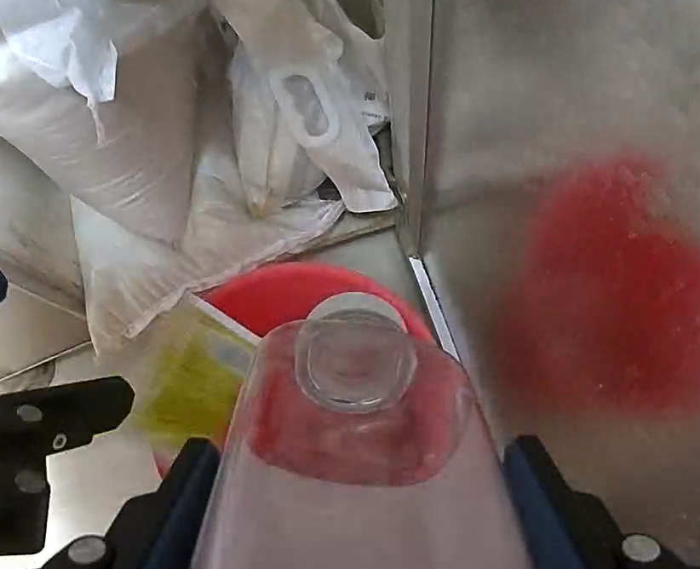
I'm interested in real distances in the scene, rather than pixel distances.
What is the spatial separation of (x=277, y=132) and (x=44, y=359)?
1.513ft

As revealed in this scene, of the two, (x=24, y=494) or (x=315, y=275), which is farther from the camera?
(x=315, y=275)

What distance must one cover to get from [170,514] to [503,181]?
0.661 feet

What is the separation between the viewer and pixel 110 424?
143 millimetres

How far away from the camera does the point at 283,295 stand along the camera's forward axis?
39.3 centimetres

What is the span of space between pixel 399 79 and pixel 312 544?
0.28 metres

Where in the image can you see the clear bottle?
(363, 522)

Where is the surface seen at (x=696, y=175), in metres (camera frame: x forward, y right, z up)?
(0.093, 0.076, 0.025)

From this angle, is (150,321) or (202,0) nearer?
(202,0)

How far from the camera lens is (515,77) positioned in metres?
0.17

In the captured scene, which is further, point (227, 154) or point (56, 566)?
point (227, 154)

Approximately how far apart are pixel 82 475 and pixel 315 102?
1.807 ft

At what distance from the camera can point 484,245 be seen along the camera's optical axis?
30.4 cm

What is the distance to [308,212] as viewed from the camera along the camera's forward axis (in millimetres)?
504

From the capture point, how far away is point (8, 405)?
0.11m

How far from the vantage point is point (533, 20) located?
0.14 metres

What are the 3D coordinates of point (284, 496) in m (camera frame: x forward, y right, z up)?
(0.086, -0.012, -0.038)

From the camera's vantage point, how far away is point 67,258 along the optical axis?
0.47m
